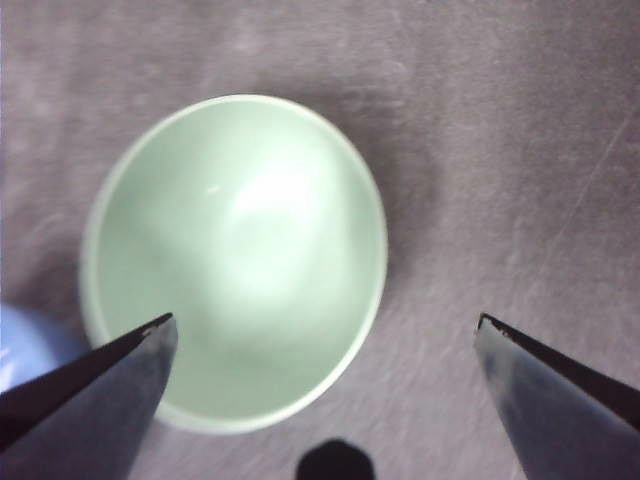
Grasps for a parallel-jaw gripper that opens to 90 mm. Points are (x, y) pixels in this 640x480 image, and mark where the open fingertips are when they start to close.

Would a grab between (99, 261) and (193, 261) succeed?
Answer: Yes

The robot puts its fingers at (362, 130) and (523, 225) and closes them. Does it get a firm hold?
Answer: No

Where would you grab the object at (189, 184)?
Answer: [[263, 238], [289, 98]]

